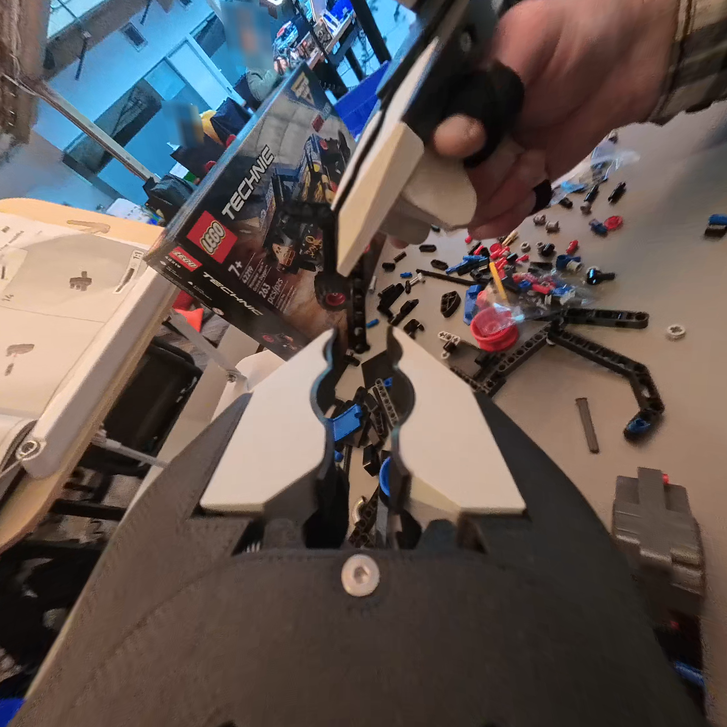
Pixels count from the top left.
Operator: Which one is closer to the lens, the beam near [357, 311] or the black frame assembly near [588, 348], in this image?
Robot: The beam.
Operator: how far between the beam near [357, 311] and the surface at [689, 369]
Round it. Write numbers in words.
Robot: Eighteen centimetres.
Operator: From the camera, how far is the surface at [361, 513]? Round it. Write numbers in words.
Robot: Twenty-three centimetres.
Operator: How far apart, point to point, are the black frame assembly near [588, 348] and the surface at [13, 274]? Round it. Write numbers in words.
Robot: Forty-eight centimetres.
Operator: The surface at [265, 486] is how far from the camera? Round it. Write numbers in words.
Robot: Seven centimetres.
